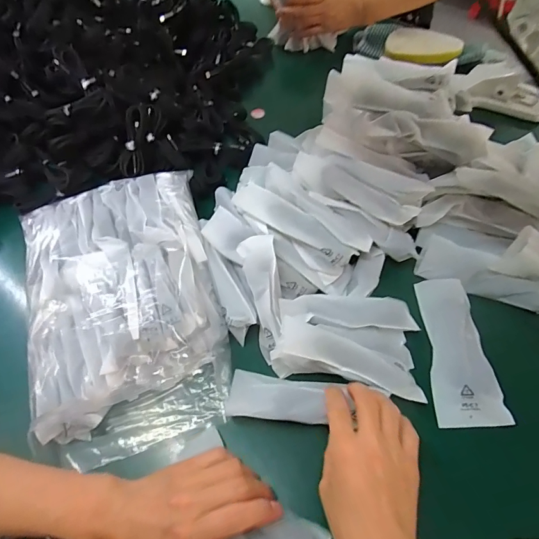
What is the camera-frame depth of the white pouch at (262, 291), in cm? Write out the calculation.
Edges: (253, 236), (270, 346)
Real size across the view ≈ 12.0 cm
Size in pixels = √((270 − 253)² + (346 − 236)²) = 111 px
Focal length ≈ 390 px
Depth = focal length × real size ÷ size in pixels = 390 × 12.0 ÷ 111 = 42.2 cm
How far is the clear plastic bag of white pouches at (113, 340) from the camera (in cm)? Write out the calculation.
Edges: (126, 179), (126, 458)
Real size across the view ≈ 31.4 cm
Size in pixels = 458 − 179 = 279 px
Depth = focal length × real size ÷ size in pixels = 390 × 31.4 ÷ 279 = 43.9 cm
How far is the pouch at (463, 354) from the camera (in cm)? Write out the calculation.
Edges: (449, 278), (476, 427)
Real size across the view ≈ 16.4 cm
Size in pixels = √((476 − 449)² + (427 − 278)²) = 151 px
Depth = focal length × real size ÷ size in pixels = 390 × 16.4 ÷ 151 = 42.4 cm
